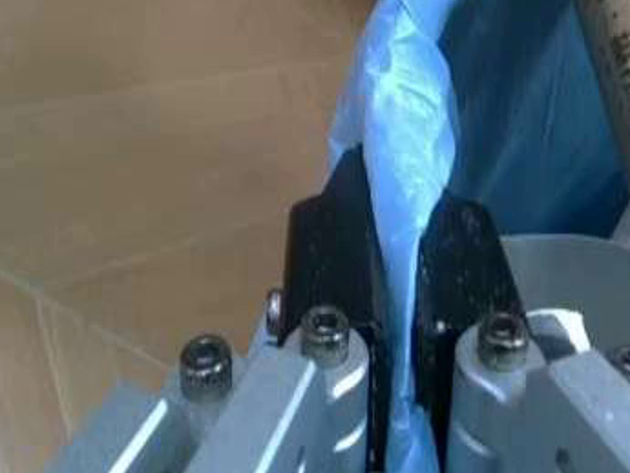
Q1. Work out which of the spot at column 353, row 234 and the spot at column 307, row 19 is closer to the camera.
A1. spot at column 353, row 234

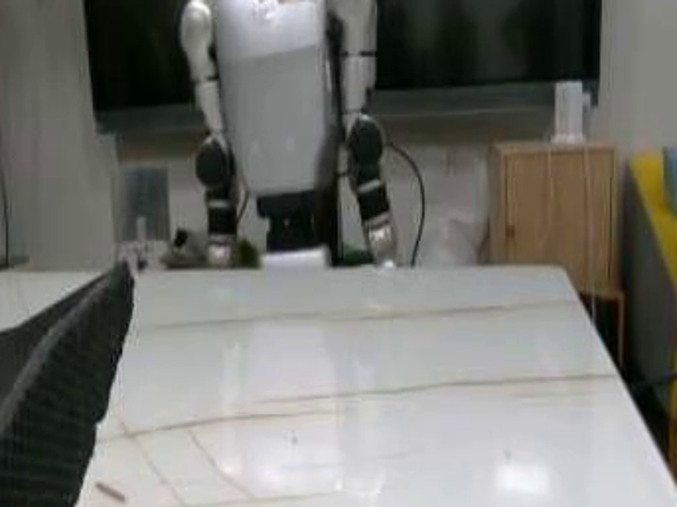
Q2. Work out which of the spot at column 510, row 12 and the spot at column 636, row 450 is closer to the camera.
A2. spot at column 636, row 450

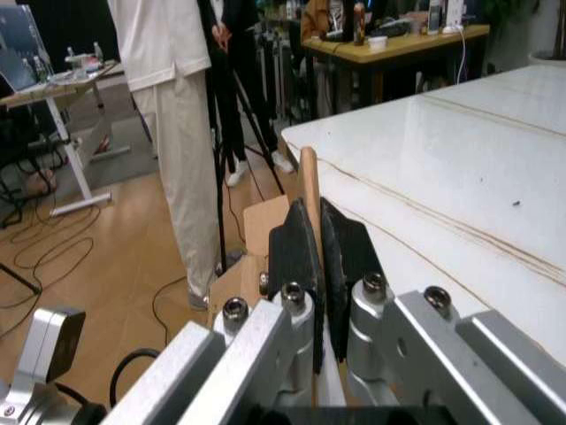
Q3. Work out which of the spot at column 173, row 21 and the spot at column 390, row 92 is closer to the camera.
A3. spot at column 173, row 21

